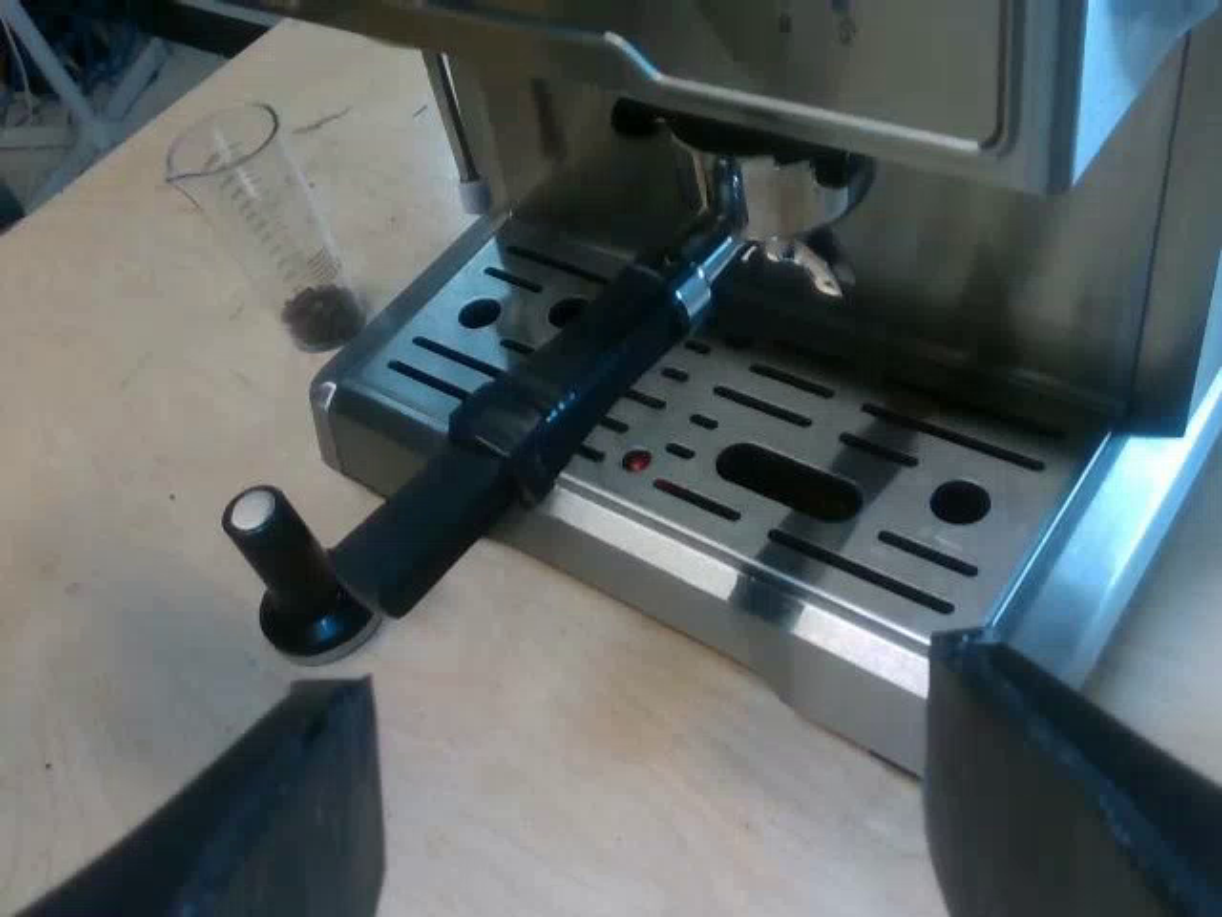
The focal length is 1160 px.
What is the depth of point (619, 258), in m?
0.511
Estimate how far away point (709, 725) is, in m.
0.422
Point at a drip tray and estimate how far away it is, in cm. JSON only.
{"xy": [764, 574], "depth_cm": 39.0}
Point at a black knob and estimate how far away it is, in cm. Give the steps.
Location: (287, 564)
Edges: (229, 505), (341, 652)
Span in the image = sqrt((341 - 229)^2 + (652 - 505)^2) = 185 px
Physical span ≈ 7.5 cm
Depth = focal length * physical span / span in the image = 1160 * 7.5 / 185 = 47.0 cm
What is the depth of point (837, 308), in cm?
45.8
